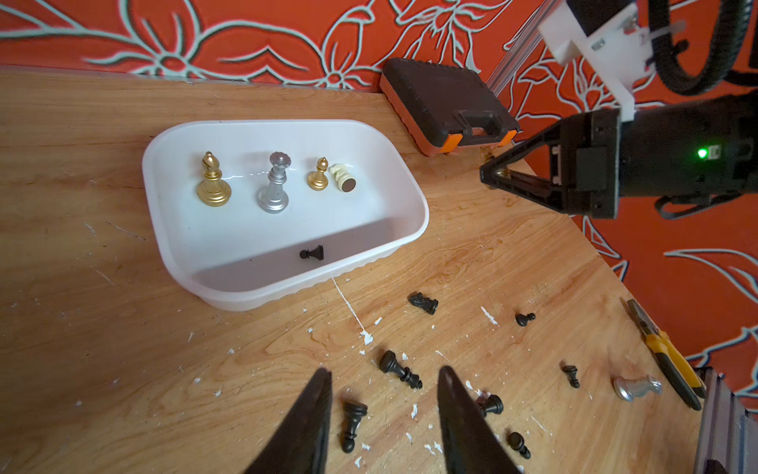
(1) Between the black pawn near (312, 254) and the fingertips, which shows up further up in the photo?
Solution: the black pawn near (312, 254)
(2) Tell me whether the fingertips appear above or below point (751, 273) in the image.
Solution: below
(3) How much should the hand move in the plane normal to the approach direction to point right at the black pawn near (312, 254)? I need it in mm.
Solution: left by 74; down by 59
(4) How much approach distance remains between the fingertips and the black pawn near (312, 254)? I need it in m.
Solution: 0.175
